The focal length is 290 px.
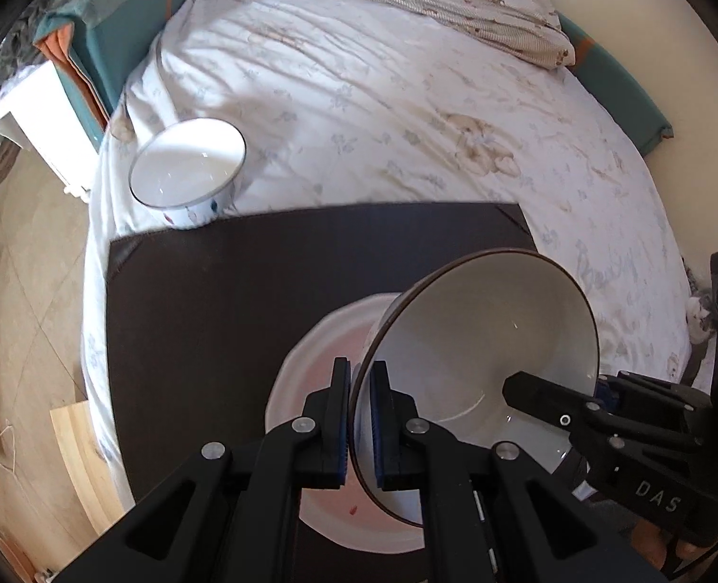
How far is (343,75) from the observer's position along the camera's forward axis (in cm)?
35.0

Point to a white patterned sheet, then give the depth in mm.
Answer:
(380, 108), 341 mm

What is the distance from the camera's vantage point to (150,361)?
0.198m

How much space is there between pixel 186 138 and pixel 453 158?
31.5cm

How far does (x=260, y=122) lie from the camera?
0.971 ft

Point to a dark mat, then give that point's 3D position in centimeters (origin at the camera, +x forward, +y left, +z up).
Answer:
[243,293], at (23.4, 9.8, -0.2)

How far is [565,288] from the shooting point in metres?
0.105

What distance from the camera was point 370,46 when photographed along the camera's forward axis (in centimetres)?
39.5

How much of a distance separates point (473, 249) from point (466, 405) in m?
0.206

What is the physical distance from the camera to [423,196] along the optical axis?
1.014ft

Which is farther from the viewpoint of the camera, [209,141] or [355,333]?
[209,141]

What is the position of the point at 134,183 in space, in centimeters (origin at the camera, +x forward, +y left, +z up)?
(18.7, 19.6, 9.5)

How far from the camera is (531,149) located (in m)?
0.380

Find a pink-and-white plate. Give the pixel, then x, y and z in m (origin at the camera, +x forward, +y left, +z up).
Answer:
(308,369), at (0.191, 0.034, -0.053)

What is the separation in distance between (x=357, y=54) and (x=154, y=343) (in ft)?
1.669

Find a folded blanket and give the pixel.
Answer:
(499, 23)

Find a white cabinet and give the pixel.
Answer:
(38, 117)

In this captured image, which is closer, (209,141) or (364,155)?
(209,141)

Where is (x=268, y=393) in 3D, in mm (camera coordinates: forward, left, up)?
(214, 72, -81)

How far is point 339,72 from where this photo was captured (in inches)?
13.78

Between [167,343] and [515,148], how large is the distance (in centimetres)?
51.2

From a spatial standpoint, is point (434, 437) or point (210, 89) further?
point (210, 89)
